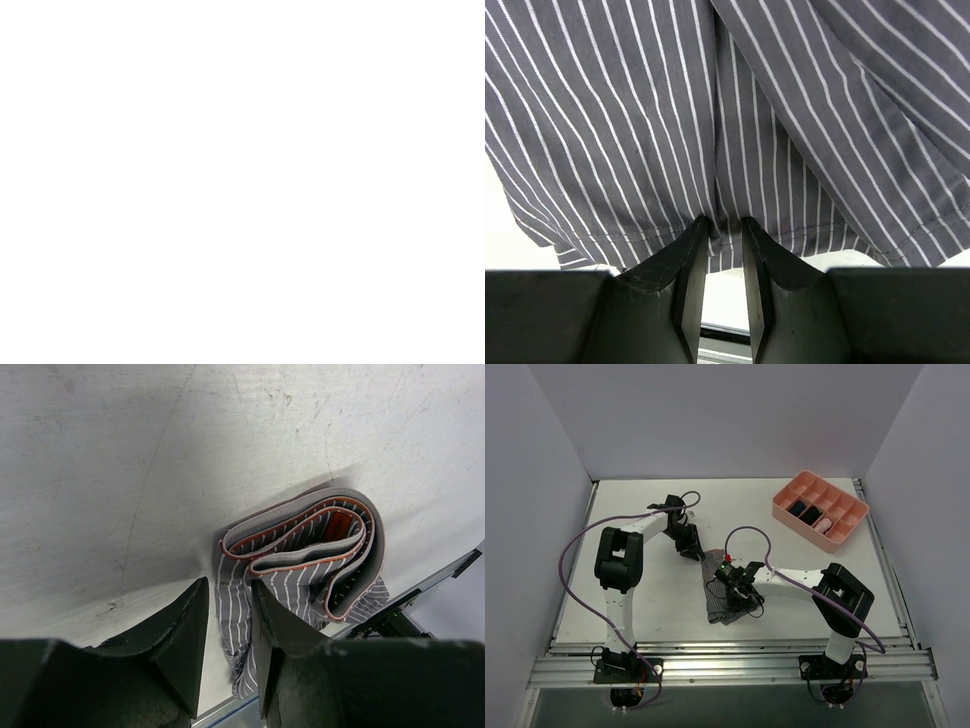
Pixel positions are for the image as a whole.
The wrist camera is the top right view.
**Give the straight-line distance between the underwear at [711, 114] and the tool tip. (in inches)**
Right now, the underwear at [711, 114] is 2.1in from the gripper tips.

